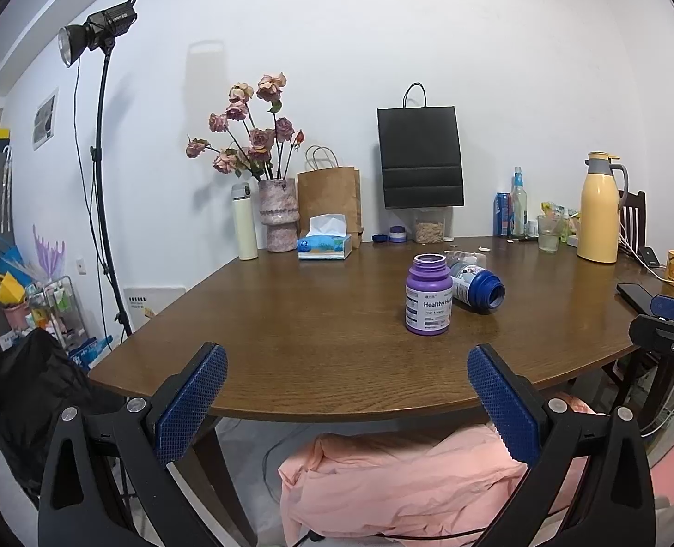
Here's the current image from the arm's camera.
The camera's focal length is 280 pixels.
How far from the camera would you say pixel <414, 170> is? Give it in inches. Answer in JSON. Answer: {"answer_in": 31.3}
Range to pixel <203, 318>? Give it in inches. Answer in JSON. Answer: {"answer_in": 17.7}
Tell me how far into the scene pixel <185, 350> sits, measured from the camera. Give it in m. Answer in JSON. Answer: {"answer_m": 0.351}
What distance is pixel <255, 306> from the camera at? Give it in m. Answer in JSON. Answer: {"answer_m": 0.494}
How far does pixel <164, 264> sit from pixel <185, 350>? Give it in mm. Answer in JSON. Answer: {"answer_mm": 923}
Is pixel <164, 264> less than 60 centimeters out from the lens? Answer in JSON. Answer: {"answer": false}
